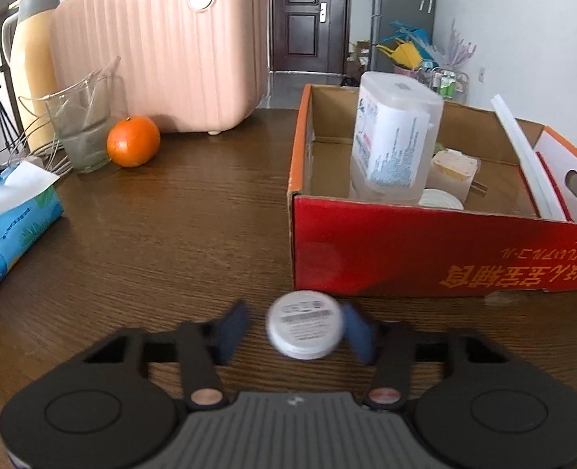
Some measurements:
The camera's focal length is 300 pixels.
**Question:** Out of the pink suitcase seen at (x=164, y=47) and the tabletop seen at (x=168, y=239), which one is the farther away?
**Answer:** The pink suitcase.

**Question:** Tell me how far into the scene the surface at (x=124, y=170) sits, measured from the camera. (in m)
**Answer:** 0.311 m.

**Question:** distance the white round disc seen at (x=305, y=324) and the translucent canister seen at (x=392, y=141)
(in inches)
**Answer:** 4.4 in.

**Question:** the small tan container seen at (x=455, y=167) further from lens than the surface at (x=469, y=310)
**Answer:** Yes.

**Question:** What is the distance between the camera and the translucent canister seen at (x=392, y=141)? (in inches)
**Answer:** 6.4 in.

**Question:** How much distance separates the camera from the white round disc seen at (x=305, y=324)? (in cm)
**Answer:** 15.6 cm.

